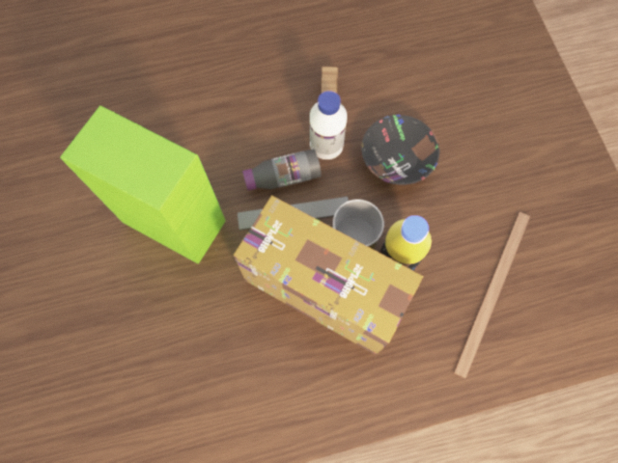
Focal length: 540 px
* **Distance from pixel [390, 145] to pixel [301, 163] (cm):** 14.7 cm
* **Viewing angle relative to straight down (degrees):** 19°
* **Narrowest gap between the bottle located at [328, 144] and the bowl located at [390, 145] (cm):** 2.7 cm
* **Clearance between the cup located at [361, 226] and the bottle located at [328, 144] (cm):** 9.8 cm
